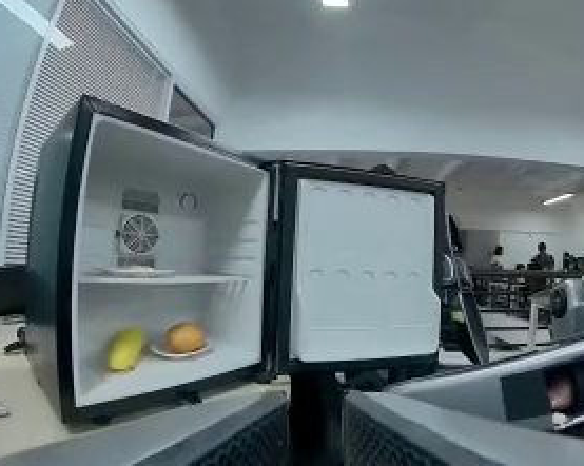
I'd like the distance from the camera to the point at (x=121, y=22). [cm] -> Around 162.9 centimeters
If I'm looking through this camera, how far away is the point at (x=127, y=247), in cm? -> Around 63.6 centimeters
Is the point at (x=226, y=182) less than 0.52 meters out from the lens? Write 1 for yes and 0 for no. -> 0
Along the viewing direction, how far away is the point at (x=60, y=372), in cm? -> Around 35.9 centimeters
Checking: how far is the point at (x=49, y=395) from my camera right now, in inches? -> Around 16.1 inches
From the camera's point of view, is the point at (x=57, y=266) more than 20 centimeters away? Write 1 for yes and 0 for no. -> 1
